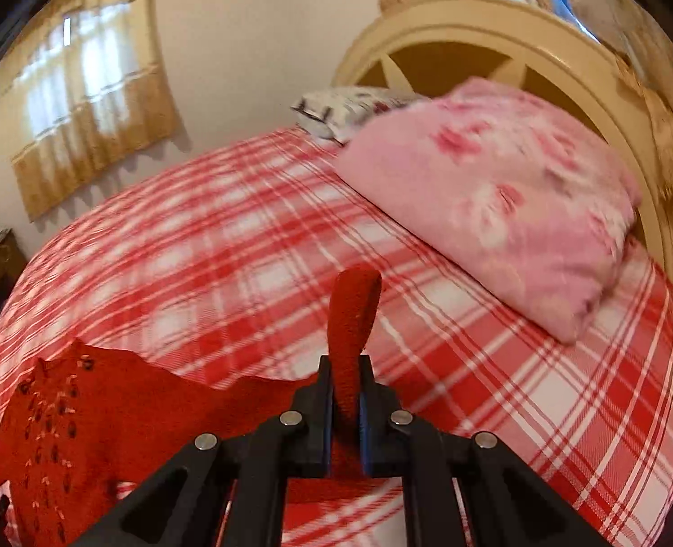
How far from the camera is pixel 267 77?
5.207 feet

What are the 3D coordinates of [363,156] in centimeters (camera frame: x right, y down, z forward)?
(5.1, -22.4, 49.5)

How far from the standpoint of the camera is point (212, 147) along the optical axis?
5.678 feet

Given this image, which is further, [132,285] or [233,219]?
[233,219]

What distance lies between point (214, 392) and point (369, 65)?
1.288 meters

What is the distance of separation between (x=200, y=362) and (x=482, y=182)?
0.404 metres

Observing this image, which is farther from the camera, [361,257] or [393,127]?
[393,127]

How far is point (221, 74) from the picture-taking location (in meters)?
1.435

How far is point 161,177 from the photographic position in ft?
3.014

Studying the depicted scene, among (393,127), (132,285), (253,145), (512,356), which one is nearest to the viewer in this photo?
(512,356)

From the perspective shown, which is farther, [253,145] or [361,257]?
[253,145]

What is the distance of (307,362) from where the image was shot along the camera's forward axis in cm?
25.2

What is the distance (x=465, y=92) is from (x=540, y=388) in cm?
66.5

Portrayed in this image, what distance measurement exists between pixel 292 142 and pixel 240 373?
2.656ft

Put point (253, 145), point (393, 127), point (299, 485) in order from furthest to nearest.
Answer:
point (253, 145) > point (393, 127) > point (299, 485)

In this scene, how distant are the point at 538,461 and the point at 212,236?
0.543 metres

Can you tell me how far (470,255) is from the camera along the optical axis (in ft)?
0.965

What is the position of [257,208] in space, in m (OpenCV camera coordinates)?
(-0.154, -0.127, 0.513)

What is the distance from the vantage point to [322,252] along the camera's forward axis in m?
0.382

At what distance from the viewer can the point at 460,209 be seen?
31.3 cm

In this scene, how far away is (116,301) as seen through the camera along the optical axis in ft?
1.195

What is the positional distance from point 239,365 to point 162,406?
0.330ft

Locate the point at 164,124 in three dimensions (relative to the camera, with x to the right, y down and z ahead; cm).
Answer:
(-116.7, -103.7, 141.7)
